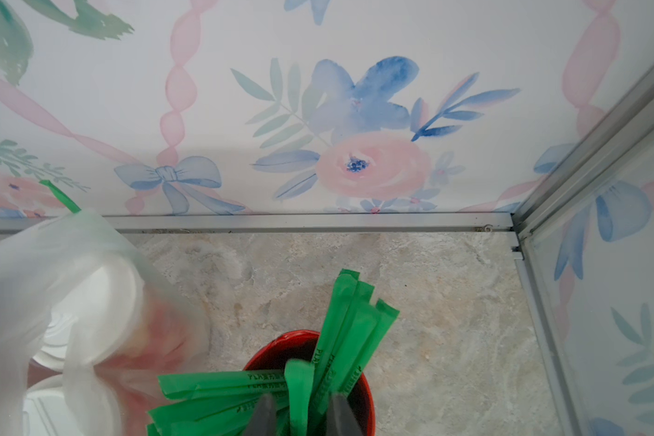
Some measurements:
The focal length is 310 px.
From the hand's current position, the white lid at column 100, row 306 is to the left.
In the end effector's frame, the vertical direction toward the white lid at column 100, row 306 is down.
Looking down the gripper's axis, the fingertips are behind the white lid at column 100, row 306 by 4.8 inches.
